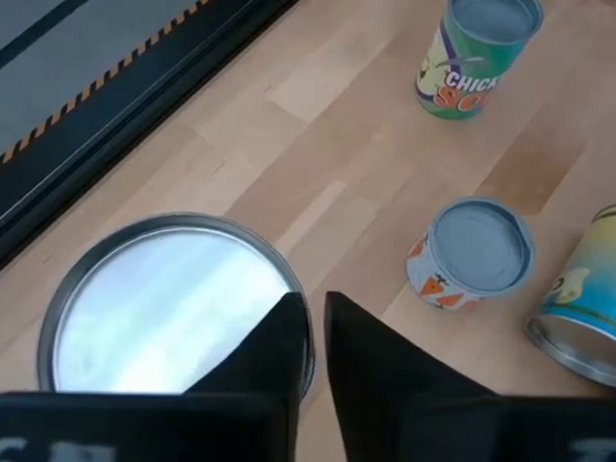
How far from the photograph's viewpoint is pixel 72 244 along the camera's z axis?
0.31 m

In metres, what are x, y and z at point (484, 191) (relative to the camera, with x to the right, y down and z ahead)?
(0.142, -0.032, 0.349)

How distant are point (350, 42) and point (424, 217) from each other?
187mm

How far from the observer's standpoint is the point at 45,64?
152.3 cm

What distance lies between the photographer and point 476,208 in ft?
0.93

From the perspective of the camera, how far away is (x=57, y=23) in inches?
63.21

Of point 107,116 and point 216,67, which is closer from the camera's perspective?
point 107,116

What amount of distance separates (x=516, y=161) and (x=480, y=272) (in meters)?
0.14

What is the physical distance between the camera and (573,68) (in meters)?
0.40

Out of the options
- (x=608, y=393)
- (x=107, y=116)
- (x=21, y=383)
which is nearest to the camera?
(x=21, y=383)

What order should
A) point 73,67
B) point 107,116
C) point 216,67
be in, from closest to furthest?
point 107,116 → point 216,67 → point 73,67

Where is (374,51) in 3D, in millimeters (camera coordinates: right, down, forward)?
(61, -169, 399)

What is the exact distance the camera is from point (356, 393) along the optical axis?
0.08m

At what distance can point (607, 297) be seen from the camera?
0.844ft

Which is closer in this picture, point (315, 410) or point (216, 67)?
point (315, 410)

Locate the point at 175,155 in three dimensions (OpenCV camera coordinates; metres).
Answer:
(-0.114, -0.064, 0.347)

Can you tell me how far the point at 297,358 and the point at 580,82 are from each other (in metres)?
0.44

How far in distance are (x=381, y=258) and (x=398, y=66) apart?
7.46 inches

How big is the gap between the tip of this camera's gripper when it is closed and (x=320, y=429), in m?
0.20

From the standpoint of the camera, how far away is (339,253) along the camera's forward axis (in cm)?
32.3

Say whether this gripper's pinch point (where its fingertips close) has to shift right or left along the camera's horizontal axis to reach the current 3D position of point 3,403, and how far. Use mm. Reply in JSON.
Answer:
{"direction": "left", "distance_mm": 26}

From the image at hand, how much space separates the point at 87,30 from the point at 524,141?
178.8 centimetres

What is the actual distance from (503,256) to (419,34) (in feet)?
0.81

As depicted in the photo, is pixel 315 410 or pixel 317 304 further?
pixel 317 304

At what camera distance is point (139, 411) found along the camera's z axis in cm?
3.4

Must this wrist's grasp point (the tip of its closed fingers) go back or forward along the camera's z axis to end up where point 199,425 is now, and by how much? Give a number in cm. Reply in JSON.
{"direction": "back", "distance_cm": 7.5}

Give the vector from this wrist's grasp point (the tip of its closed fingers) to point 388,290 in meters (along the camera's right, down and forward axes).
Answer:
(0.058, 0.024, 0.205)
